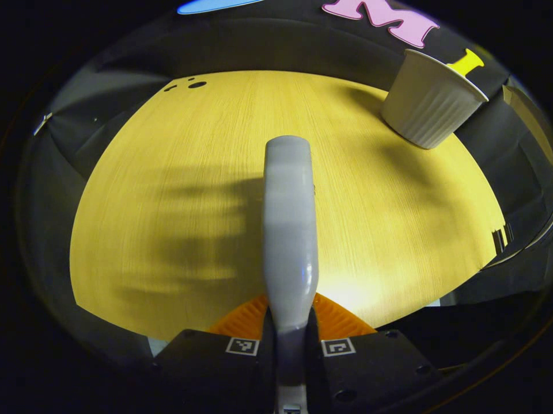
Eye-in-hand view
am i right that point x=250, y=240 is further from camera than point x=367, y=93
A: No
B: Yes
A
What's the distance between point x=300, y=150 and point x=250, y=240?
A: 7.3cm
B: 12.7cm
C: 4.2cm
B
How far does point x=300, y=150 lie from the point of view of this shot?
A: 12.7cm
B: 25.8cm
A
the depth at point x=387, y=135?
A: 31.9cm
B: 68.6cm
A
